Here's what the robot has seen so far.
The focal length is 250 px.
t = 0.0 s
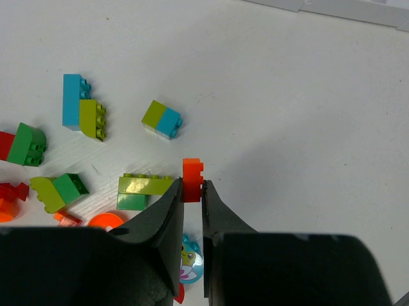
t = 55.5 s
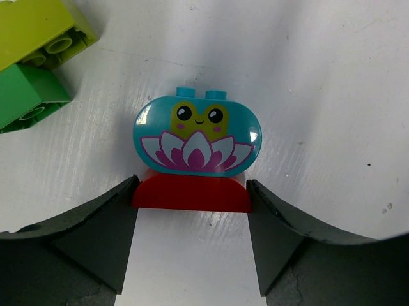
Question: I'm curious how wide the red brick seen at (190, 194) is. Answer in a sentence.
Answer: From the image, the width of the red brick seen at (190, 194) is estimated at 0.018 metres.

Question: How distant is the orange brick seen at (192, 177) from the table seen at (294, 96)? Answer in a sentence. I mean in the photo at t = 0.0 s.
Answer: The straight-line distance between the table seen at (294, 96) and the orange brick seen at (192, 177) is 0.278 metres.

